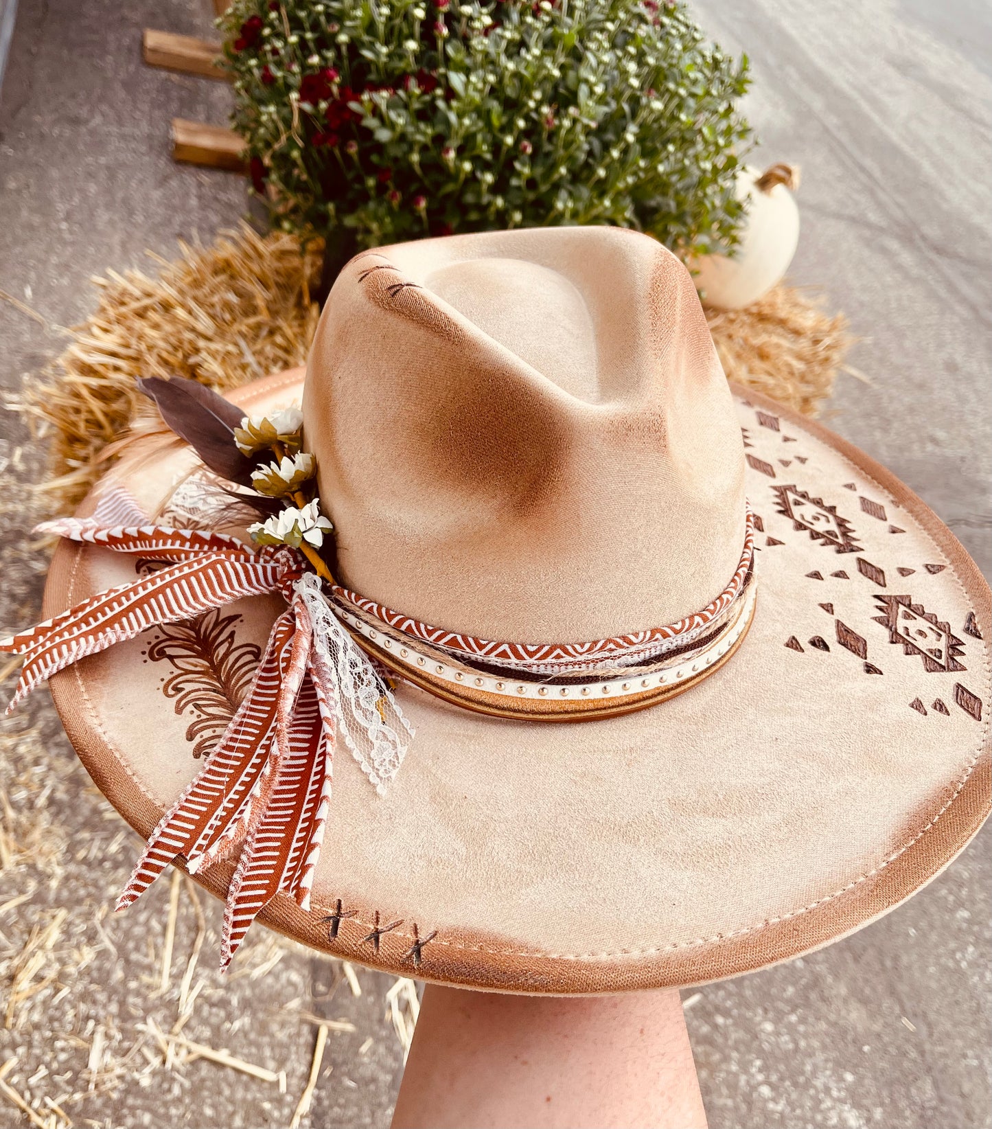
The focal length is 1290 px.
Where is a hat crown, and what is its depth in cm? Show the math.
Position in the image: (527, 434)
Endpoints: (324, 312), (737, 559)
Apparent size = √((737 − 324)² + (559 − 312)²) = 481 px
Physical size ≈ 19.1 cm
Depth = focal length × physical size / apparent size = 1290 × 19.1 / 481 = 51.2 cm
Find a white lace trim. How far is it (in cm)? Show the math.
Position in the image: (355, 692)
Endpoints: (303, 577), (393, 776)
Apparent size = √((393 − 303)² + (776 − 577)²) = 218 px
Physical size ≈ 9.0 cm
Depth = focal length × physical size / apparent size = 1290 × 9.0 / 218 = 53.3 cm
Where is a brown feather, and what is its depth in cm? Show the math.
Position in the image: (202, 424)
Endpoints: (157, 376), (250, 480)
Apparent size = √((250 − 157)² + (480 − 376)²) = 140 px
Physical size ≈ 6.3 cm
Depth = focal length × physical size / apparent size = 1290 × 6.3 / 140 = 58.0 cm
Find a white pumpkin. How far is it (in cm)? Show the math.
Position in the image: (755, 240)
Endpoints: (722, 308), (790, 166)
Apparent size = √((790 − 722)² + (308 − 166)²) = 157 px
Physical size ≈ 12.8 cm
Depth = focal length × physical size / apparent size = 1290 × 12.8 / 157 = 105.2 cm
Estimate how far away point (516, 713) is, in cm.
52.9
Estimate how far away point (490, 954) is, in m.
0.483
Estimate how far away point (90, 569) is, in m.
0.571
